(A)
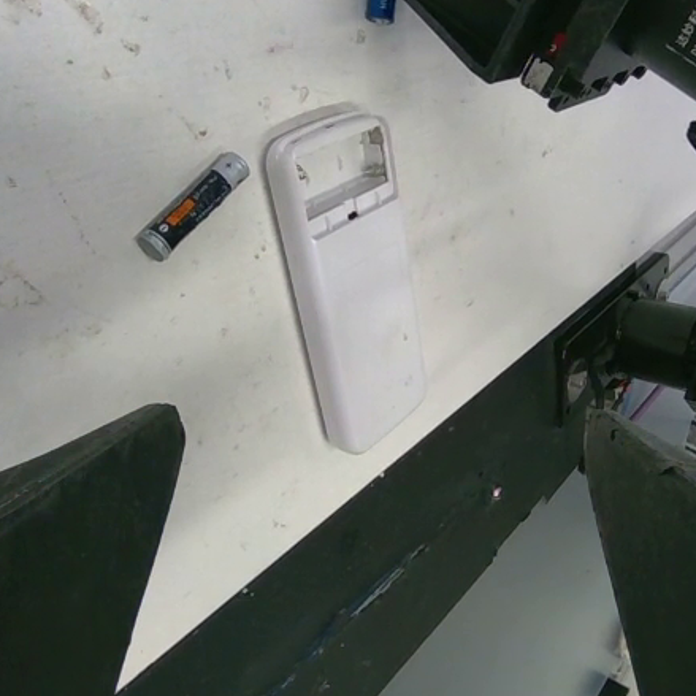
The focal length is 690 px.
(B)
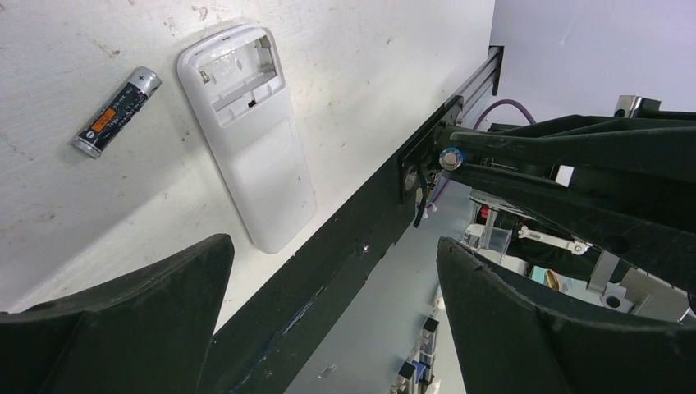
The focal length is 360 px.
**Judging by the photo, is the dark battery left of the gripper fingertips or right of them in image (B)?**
Left.

